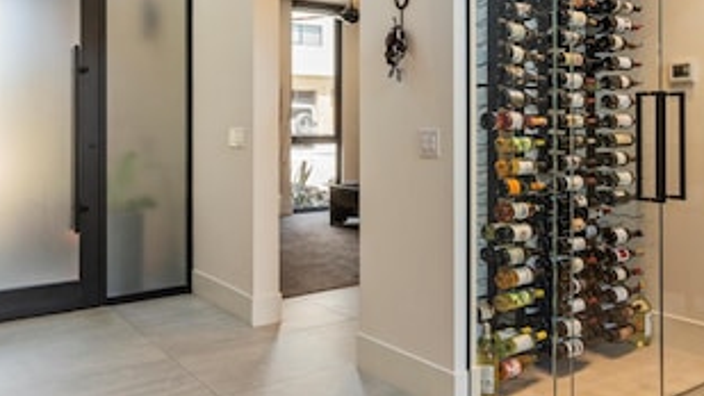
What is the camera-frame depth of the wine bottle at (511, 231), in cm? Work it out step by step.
Edge pixels: (483, 233), (534, 233)
True size across the line of sight: about 21.5 cm
Size in the image = 534 - 483 = 51 px
Focal length: about 660 px
Distance = focal length * true size / size in the image = 660 * 21.5 / 51 = 278.2 cm
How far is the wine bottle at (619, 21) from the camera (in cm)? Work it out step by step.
Edge pixels: (589, 20), (643, 24)
True size across the line of sight: about 25.5 cm
Size in the image = sqrt((643 - 589)^2 + (24 - 20)^2) = 54 px
Distance = focal length * true size / size in the image = 660 * 25.5 / 54 = 311.7 cm
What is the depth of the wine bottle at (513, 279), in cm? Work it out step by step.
Edge pixels: (493, 279), (534, 276)
True size across the line of sight: about 17.6 cm
Size in the image = sqrt((534 - 493)^2 + (279 - 276)^2) = 41 px
Distance = focal length * true size / size in the image = 660 * 17.6 / 41 = 283.3 cm
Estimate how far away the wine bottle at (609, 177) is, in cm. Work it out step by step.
Edge pixels: (589, 176), (634, 177)
True size across the line of sight: about 20.9 cm
Size in the image = sqrt((634 - 589)^2 + (177 - 176)^2) = 45 px
Distance = focal length * true size / size in the image = 660 * 20.9 / 45 = 306.5 cm
